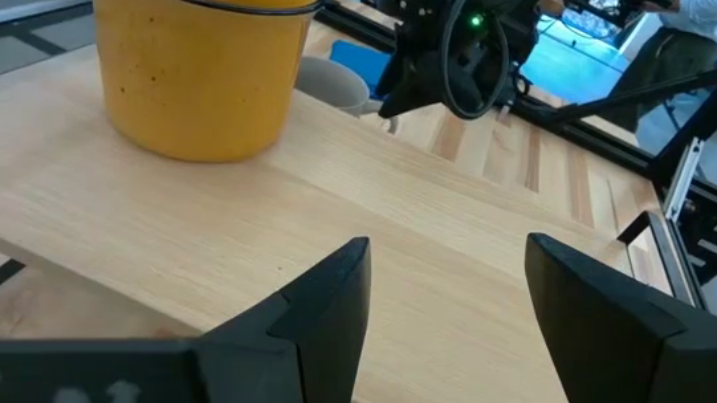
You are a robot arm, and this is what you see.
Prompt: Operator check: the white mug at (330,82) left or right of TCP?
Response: left

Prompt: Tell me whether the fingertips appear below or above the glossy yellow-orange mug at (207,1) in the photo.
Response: below

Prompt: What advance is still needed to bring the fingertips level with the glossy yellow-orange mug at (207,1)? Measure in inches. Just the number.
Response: 3.8

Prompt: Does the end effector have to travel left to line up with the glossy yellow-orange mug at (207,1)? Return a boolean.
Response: true

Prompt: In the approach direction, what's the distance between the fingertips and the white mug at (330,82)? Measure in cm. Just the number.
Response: 42.3

